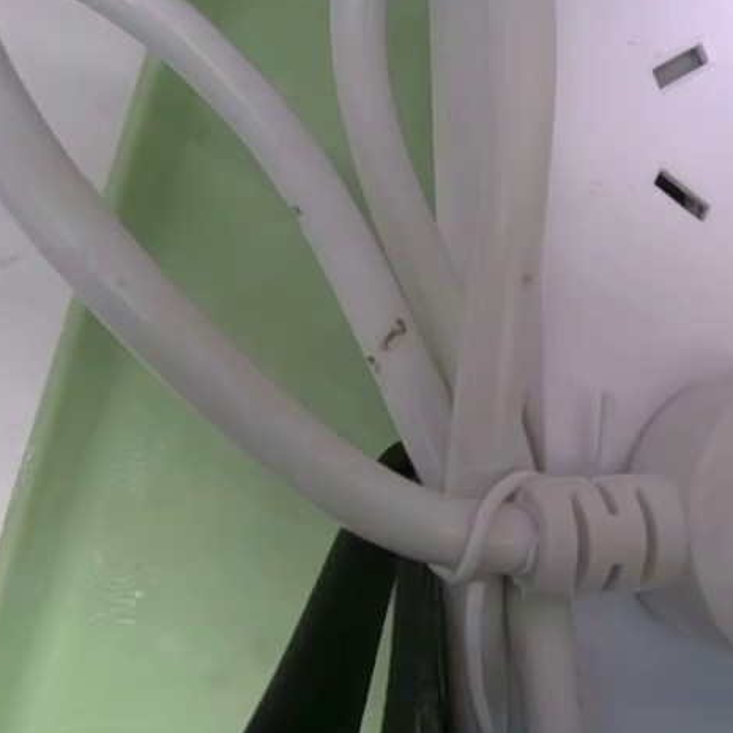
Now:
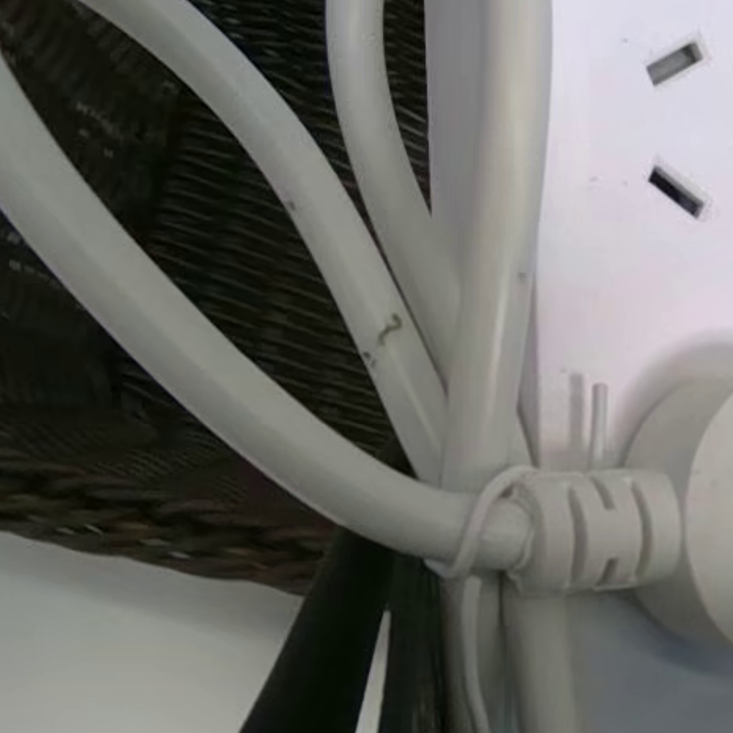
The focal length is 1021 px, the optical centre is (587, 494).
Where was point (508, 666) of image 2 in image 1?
moved
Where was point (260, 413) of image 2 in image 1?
moved
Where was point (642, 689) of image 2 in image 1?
moved
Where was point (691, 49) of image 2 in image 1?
moved
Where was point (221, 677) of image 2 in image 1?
out of view
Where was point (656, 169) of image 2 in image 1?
moved
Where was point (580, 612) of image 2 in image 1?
moved
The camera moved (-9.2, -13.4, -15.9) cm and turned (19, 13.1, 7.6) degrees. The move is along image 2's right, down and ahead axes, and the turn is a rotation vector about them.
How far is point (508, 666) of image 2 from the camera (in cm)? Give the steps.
Match in image 1: it moved, so can't triangulate
Depth ≈ 13.1 cm
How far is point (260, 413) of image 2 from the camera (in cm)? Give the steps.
Match in image 1: it moved, so can't triangulate
Depth ≈ 11.4 cm
